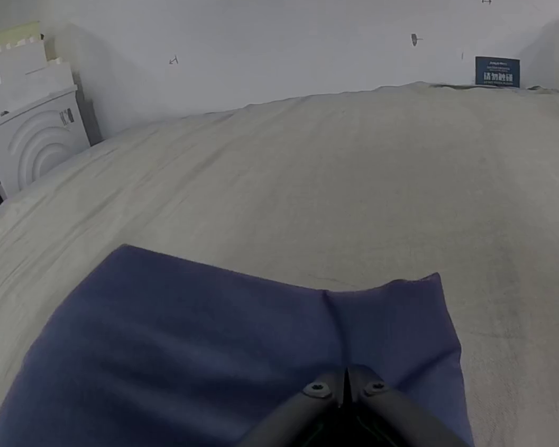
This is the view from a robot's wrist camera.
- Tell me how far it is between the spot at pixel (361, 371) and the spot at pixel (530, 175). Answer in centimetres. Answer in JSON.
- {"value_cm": 28.9}
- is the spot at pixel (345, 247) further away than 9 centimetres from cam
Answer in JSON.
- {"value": true}
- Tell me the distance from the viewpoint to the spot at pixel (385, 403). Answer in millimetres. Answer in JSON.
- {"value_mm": 69}
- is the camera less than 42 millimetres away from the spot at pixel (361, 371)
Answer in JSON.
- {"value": false}
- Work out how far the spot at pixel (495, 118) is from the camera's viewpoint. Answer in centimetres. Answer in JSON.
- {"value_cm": 39.5}
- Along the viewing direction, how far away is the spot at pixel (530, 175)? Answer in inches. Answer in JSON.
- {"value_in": 9.2}
